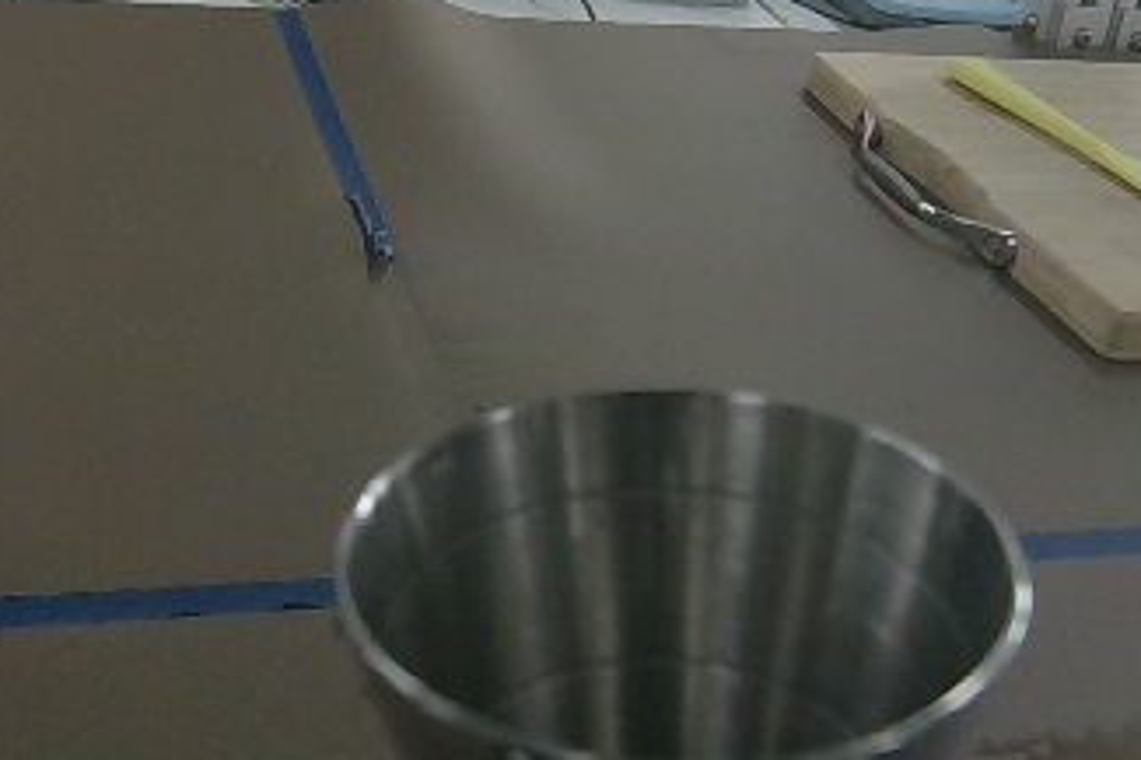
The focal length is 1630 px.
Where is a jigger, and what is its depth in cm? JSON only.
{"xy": [680, 639], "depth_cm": 19.5}
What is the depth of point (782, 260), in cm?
53.8
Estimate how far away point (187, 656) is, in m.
0.329
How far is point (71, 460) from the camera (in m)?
0.385
